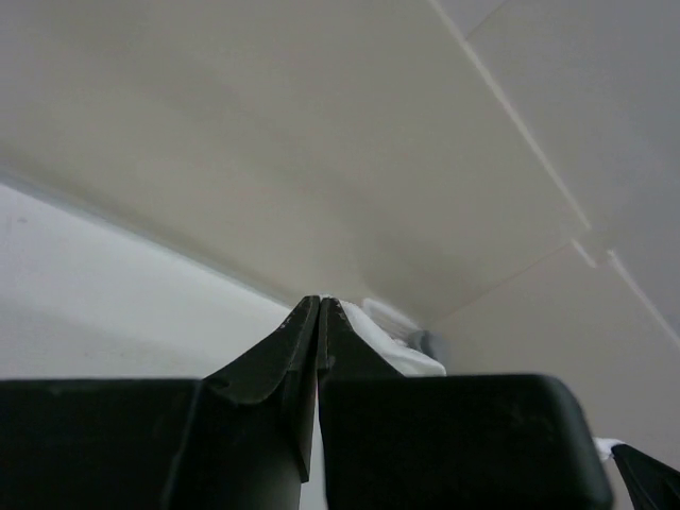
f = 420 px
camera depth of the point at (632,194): 77 cm
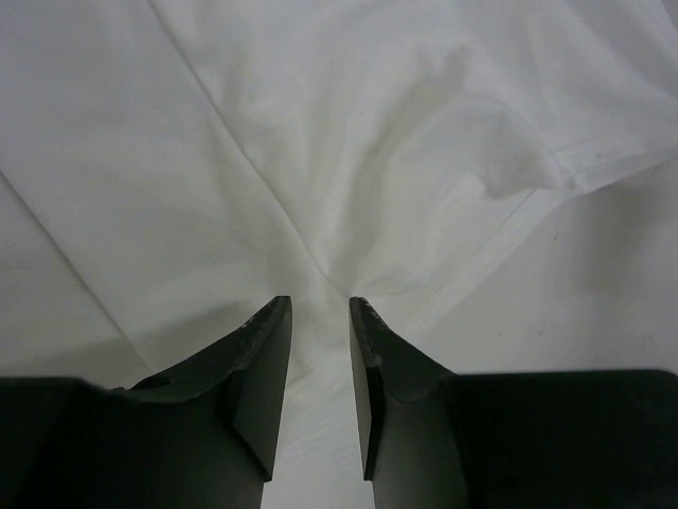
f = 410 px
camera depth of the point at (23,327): 13 cm
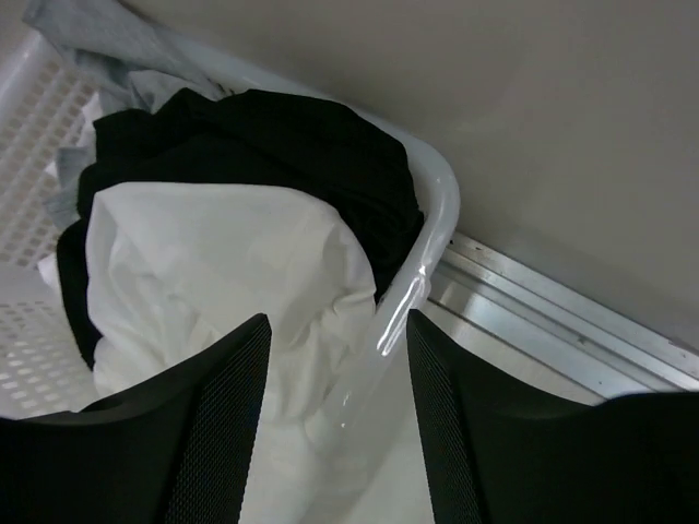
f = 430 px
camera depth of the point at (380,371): 20 cm
